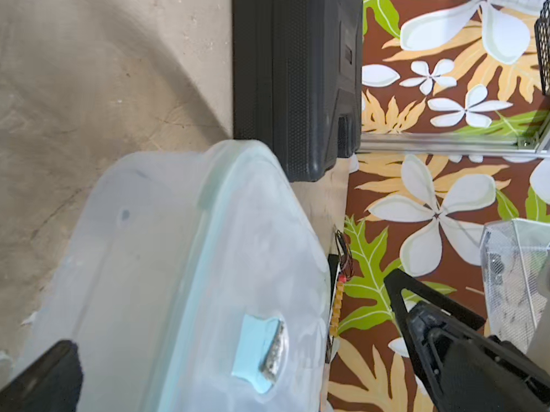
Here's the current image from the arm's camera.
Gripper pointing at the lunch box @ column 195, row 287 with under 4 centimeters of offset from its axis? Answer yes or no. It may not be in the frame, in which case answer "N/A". Yes.
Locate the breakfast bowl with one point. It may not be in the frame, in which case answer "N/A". N/A
